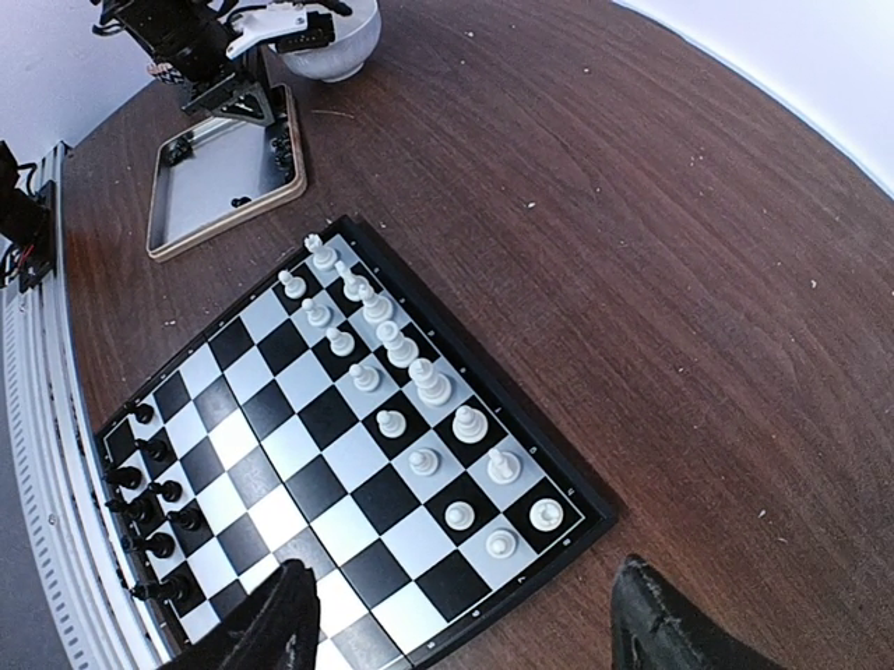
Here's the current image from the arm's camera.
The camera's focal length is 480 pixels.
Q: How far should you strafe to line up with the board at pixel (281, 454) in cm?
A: 11.1 centimeters to the left
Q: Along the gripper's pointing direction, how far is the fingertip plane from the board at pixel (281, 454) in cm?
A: Approximately 16.1 centimeters
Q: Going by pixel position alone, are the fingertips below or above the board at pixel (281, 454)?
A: Below
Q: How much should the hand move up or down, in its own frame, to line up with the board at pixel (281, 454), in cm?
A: 9.5 centimeters down
